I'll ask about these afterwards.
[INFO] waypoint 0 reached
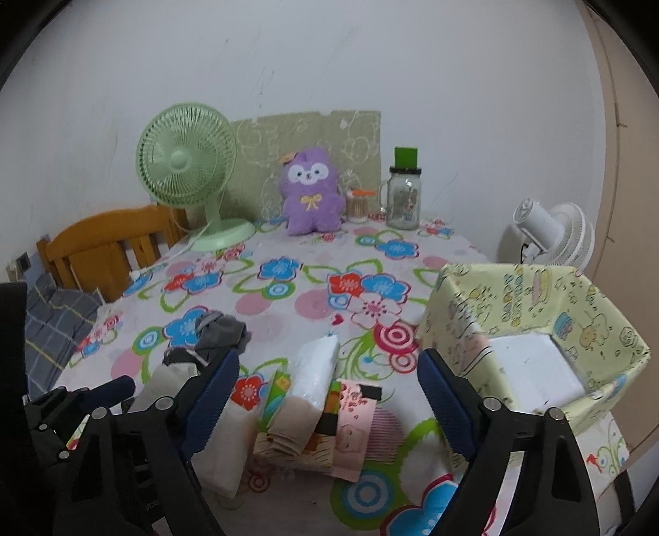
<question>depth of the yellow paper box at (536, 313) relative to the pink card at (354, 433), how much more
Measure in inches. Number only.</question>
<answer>1.6</answer>
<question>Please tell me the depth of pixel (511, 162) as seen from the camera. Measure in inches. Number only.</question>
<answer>22.5</answer>
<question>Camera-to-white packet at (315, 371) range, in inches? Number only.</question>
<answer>6.7</answer>
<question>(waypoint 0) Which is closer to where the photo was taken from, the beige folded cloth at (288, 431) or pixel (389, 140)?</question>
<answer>beige folded cloth at (288, 431)</answer>
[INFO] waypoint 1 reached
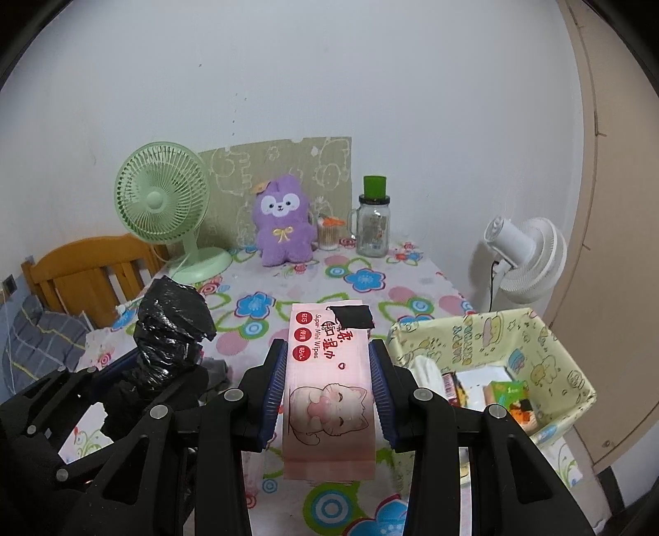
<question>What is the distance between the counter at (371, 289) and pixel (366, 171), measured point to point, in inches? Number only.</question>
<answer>13.5</answer>
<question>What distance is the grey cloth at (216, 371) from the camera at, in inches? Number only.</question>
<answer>10.9</answer>
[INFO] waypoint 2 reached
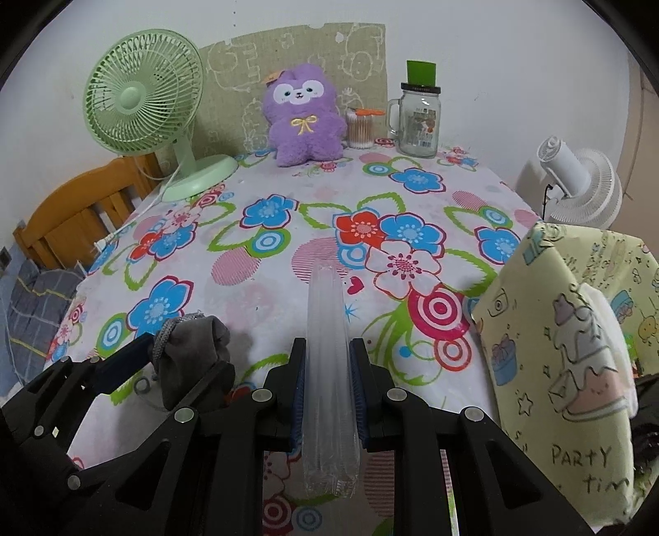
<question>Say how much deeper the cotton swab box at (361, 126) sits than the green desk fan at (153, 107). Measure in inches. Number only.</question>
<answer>7.2</answer>
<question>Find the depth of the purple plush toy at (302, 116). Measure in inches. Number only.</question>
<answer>14.1</answer>
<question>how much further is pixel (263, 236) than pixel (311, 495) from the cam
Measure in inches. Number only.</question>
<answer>6.5</answer>
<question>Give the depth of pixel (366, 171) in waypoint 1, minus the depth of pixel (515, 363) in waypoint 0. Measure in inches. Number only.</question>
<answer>16.6</answer>
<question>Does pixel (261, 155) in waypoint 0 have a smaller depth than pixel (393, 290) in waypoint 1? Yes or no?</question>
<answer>No.</answer>
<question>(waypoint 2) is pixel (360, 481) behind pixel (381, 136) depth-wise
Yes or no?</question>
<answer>No.</answer>
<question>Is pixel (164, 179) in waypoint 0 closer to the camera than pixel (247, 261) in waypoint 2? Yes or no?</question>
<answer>No.</answer>
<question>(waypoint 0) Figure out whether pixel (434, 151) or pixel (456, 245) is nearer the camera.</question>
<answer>pixel (456, 245)</answer>
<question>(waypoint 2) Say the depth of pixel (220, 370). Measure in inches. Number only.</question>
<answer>4.5</answer>
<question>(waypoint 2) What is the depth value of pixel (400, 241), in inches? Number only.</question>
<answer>9.7</answer>
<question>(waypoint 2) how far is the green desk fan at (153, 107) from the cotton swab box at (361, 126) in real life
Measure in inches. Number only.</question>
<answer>14.3</answer>
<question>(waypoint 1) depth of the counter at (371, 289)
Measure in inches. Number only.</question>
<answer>18.7</answer>
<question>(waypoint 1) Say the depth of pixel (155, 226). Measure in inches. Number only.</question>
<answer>16.2</answer>
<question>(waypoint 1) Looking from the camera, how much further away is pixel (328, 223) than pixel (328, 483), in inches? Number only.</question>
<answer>15.6</answer>
